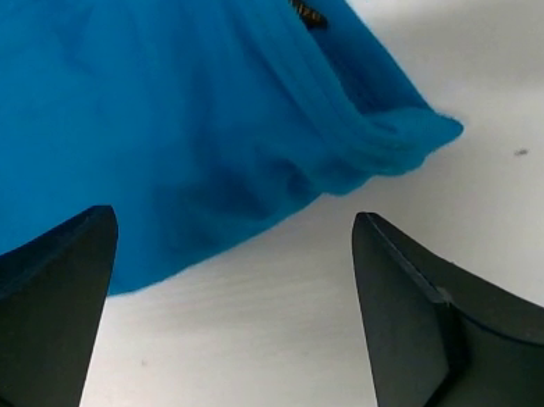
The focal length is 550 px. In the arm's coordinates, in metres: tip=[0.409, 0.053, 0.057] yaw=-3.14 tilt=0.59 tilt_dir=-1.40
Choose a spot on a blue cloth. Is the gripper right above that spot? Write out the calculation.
Blue cloth: pixel (54, 29)
Spot straight below the gripper: (250, 180)
Gap right in the image ≈ -0.066 m
Gap up in the image ≈ 0.049 m
Image right, in the arm's axes = (cos(yaw), sin(yaw)) = (cos(-3.14), sin(-3.14)) = (-1.000, -0.002)
Image up, in the arm's axes = (-sin(yaw), cos(yaw)) = (0.002, -1.000)
Move = gap right × image right + gap up × image up = -0.066 × (-1.000, -0.002) + 0.049 × (0.002, -1.000) = (0.066, -0.049) m
Goal = tip + move = (0.409, 0.053) + (0.066, -0.049) = (0.475, 0.004) m
Length of the move = √(0.066² + (-0.049)²) = 0.082 m
Lined up (within 0.02 m)? 0.082 ≥ 0.02, so no
